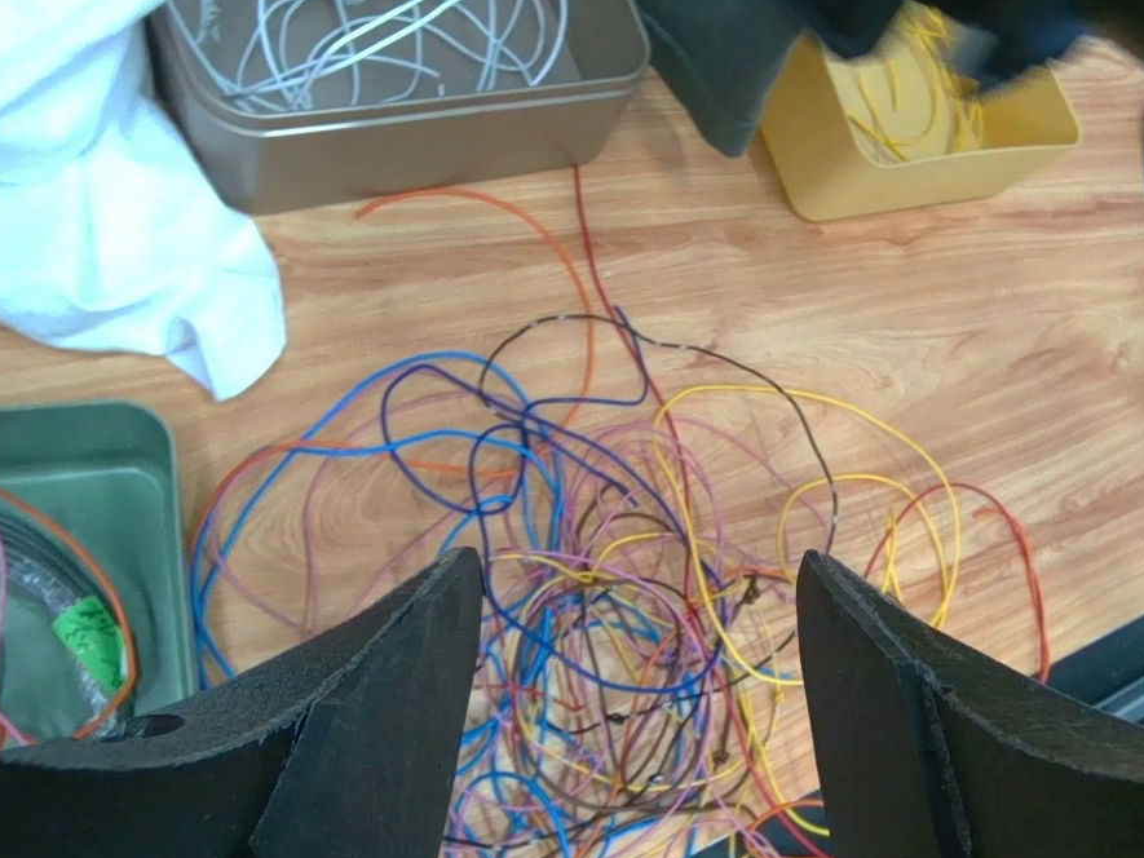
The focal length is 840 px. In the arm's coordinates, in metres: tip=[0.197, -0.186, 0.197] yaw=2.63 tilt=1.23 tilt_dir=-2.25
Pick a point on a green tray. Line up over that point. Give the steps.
Green tray: at (82, 456)
Spot straight below the gripper: (429, 664)
Gap right in the image ≈ -0.122 m
Gap up in the image ≈ 0.060 m
Image right, in the arm's axes = (cos(yaw), sin(yaw)) = (cos(2.63), sin(2.63)) = (-0.872, 0.490)
Image up, in the arm's axes = (-sin(yaw), cos(yaw)) = (-0.490, -0.872)
Move = gap right × image right + gap up × image up = -0.122 × (-0.872, 0.490) + 0.060 × (-0.490, -0.872) = (0.077, -0.112) m
New position = tip + move = (0.197, -0.186) + (0.077, -0.112) = (0.274, -0.298) m
Length of the move = √(0.077² + (-0.112)²) = 0.136 m
Lined up already (within 0.02 m)? 0.136 ≥ 0.02, so no
